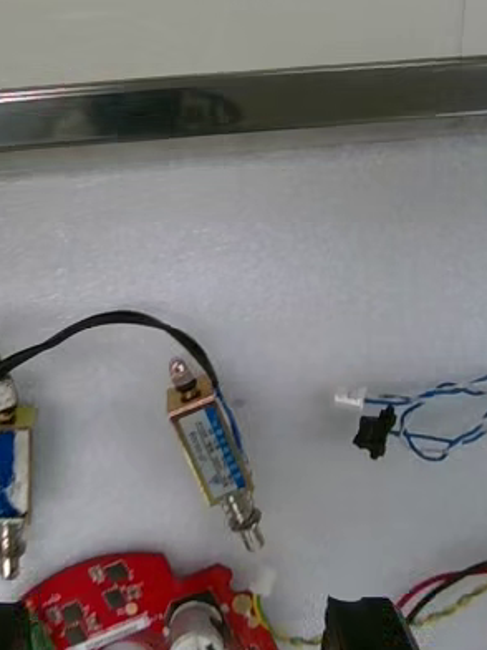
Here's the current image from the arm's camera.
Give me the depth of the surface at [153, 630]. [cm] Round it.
about 20 centimeters
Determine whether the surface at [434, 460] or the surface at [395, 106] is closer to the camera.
the surface at [395, 106]
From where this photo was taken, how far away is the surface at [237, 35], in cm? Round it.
about 16 centimeters
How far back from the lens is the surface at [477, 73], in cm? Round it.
about 14 centimeters
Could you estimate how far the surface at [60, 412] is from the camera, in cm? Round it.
about 18 centimeters
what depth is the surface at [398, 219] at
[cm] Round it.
about 18 centimeters
